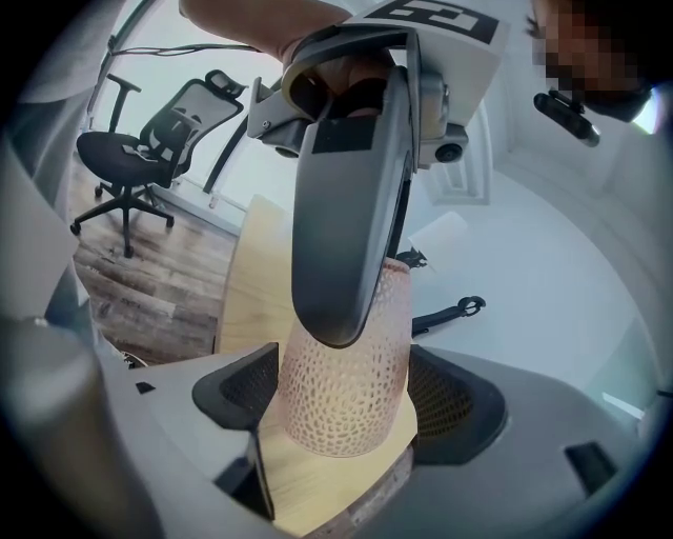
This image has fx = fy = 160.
| measured depth of the surface at <430, 215> | 1.6 metres |
| measured depth of the surface at <460, 293> | 1.2 metres |
| measured depth of the surface at <246, 261> | 0.2 metres |
| measured depth of the surface at <208, 221> | 1.2 metres |
